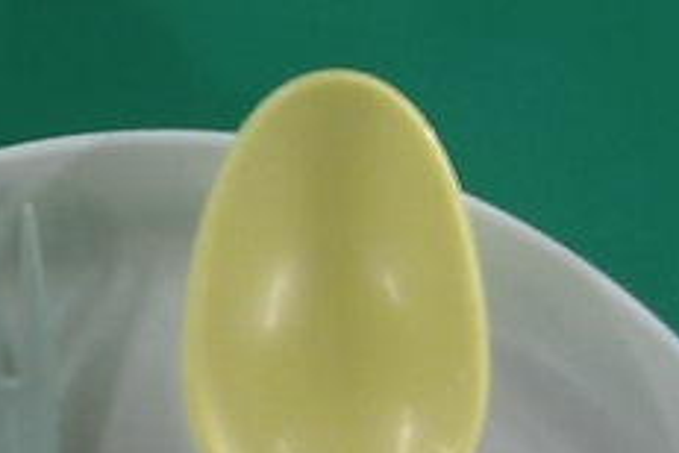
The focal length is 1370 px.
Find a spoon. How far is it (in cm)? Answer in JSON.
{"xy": [336, 342], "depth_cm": 15.4}
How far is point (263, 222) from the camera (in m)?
0.16
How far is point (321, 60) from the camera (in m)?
0.19
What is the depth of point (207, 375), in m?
0.15
